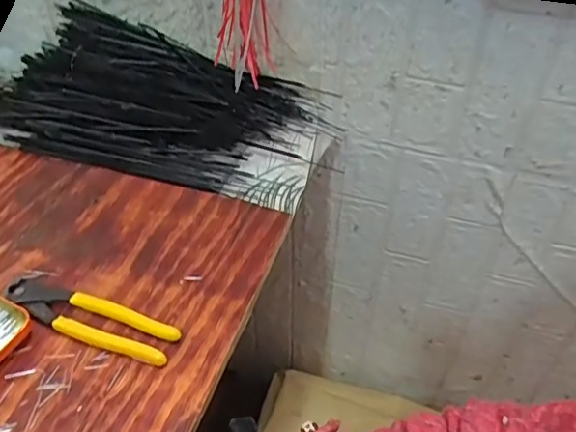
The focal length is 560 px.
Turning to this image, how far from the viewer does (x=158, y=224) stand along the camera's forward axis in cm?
59.7

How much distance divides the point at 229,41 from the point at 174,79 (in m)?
0.090

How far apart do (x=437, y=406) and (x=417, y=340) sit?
0.611ft

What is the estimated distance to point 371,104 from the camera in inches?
30.75

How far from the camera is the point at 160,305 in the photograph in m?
0.521

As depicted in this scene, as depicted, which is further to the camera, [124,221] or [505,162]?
[505,162]

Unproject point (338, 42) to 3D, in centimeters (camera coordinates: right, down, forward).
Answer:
(6.6, -22.7, 73.8)

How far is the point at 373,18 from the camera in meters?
0.708

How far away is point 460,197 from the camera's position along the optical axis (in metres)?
0.827

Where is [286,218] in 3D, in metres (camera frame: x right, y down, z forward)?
(-0.002, 0.003, 0.611)

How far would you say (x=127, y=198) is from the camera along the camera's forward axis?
25.03 inches

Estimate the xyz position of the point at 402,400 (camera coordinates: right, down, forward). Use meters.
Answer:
(0.228, 0.367, 1.114)

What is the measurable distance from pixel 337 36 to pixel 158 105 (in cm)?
25.0

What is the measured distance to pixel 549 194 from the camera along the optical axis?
0.785 metres

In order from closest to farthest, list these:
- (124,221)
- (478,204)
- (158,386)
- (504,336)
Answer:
(158,386)
(124,221)
(478,204)
(504,336)

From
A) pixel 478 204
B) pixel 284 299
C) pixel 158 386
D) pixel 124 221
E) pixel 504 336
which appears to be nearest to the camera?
pixel 158 386

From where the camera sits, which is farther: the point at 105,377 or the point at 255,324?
the point at 255,324

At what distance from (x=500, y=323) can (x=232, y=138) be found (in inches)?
22.94

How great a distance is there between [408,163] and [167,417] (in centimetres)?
52.6

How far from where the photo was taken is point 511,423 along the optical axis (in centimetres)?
31.8

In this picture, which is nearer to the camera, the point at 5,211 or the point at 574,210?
the point at 5,211

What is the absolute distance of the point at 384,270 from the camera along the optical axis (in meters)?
0.975

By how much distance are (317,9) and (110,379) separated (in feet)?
1.655
